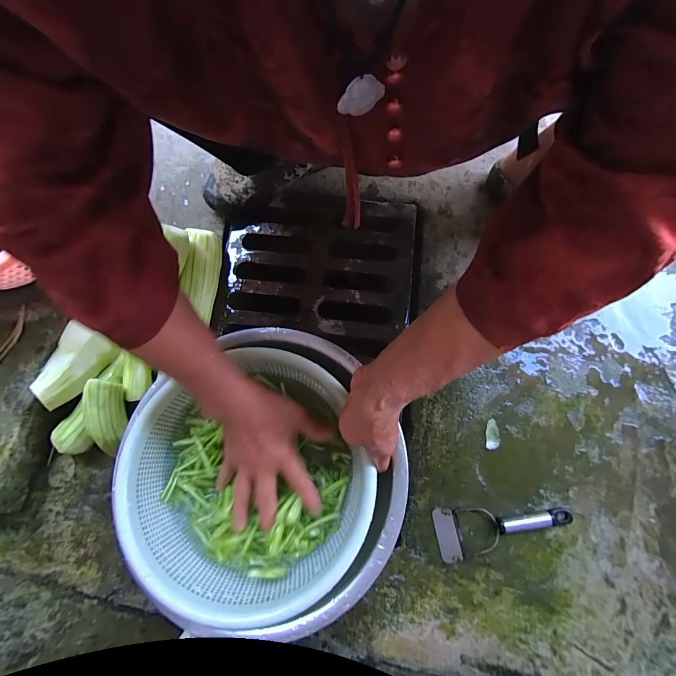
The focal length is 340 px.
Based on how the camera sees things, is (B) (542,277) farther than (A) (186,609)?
No

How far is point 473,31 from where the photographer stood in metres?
0.172

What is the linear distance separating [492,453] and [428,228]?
353 millimetres

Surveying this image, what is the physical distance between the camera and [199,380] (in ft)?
1.007

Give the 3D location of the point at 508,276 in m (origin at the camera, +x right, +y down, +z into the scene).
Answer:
(0.119, -0.043, 0.238)

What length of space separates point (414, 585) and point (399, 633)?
50 millimetres

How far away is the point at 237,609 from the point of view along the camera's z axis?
34.5cm

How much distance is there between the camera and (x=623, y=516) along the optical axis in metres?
0.445

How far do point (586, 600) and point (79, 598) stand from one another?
0.616 metres

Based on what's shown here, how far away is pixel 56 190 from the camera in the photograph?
0.193m

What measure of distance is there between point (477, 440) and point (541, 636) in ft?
0.751

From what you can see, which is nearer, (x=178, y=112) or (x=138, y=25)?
(x=138, y=25)

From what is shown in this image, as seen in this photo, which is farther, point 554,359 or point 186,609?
point 554,359

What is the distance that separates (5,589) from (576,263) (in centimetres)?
67.9

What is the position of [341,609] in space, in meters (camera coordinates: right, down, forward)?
(0.004, 0.269, 0.337)

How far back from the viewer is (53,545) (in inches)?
17.40

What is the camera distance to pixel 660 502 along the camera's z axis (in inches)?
17.73

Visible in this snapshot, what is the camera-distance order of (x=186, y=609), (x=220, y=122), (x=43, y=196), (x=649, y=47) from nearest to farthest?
(x=649, y=47), (x=43, y=196), (x=220, y=122), (x=186, y=609)

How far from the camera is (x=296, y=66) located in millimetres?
187

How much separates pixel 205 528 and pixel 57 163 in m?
0.390

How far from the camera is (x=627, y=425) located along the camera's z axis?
476mm

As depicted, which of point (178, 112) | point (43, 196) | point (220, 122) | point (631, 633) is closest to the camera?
point (43, 196)

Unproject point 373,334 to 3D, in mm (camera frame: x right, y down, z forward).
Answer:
(52, -6, 508)
